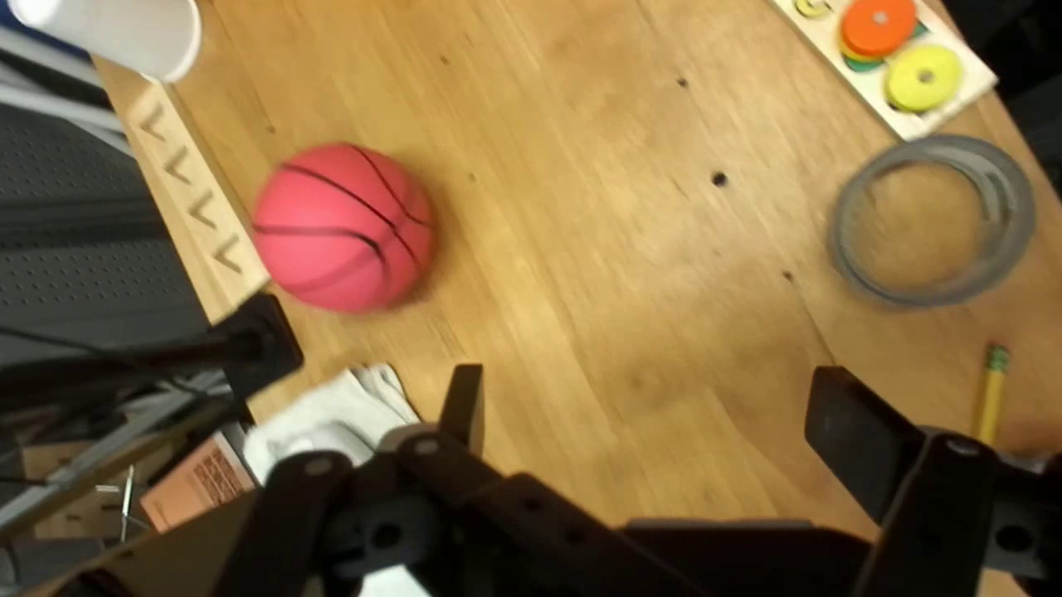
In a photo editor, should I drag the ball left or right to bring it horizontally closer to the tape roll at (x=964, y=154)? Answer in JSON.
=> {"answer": "right"}
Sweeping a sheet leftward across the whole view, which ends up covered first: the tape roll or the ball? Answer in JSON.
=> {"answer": "the tape roll"}
